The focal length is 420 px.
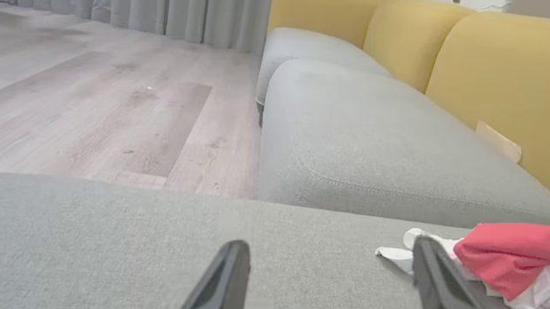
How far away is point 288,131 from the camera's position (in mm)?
864

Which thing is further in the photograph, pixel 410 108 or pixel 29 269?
pixel 410 108

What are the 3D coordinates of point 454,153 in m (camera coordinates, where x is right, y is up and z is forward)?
(0.353, 0.005, 0.805)

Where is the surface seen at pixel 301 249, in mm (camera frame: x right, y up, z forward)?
(24, -84, 369)

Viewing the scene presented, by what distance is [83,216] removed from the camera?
0.376m

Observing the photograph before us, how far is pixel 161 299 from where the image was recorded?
28.1 cm

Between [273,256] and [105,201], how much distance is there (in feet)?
0.558

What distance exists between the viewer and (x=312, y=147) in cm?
75.6

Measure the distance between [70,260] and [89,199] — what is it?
0.104 meters

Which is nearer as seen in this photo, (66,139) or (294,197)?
(294,197)

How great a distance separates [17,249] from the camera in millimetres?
319

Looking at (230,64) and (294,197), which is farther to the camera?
(230,64)

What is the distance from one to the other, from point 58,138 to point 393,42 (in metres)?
1.529

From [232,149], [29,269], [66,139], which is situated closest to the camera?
[29,269]

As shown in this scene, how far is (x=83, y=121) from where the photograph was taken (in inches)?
63.30

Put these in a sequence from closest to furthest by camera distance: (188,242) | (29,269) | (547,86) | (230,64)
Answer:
1. (29,269)
2. (188,242)
3. (547,86)
4. (230,64)

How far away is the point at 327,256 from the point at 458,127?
2.831 feet

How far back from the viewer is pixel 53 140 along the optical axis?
1.406m

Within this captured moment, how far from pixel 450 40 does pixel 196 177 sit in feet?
3.381

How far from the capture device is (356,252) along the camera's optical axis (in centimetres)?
37.6

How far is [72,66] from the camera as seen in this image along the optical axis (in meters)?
2.254

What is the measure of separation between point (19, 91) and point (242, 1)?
2.228 meters

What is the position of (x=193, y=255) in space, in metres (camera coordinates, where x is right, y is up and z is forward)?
(-0.064, -0.080, 0.337)
